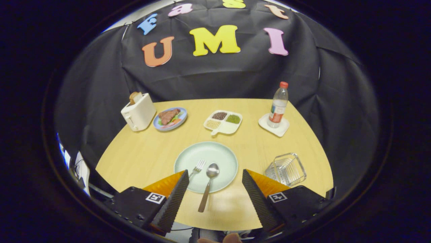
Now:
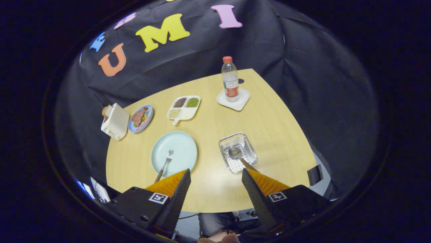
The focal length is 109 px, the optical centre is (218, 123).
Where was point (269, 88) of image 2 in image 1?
[302, 121]
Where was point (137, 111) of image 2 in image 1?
[168, 110]
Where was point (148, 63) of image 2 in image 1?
[191, 67]
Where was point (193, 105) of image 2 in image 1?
[234, 121]
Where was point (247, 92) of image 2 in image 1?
[287, 122]
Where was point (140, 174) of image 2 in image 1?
[149, 176]
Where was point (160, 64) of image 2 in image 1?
[205, 73]
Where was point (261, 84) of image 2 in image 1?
[296, 116]
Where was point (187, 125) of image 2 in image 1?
[225, 140]
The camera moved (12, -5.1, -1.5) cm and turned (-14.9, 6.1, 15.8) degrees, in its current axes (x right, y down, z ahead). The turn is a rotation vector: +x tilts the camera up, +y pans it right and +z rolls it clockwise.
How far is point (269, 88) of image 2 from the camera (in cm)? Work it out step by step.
Same point in image 1: (302, 121)
Lens distortion: too large to triangulate
Estimated depth ≈ 51.8 cm
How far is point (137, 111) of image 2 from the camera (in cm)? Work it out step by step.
Same point in image 1: (168, 110)
Lens distortion: too large to triangulate
Estimated depth ≈ 54.4 cm
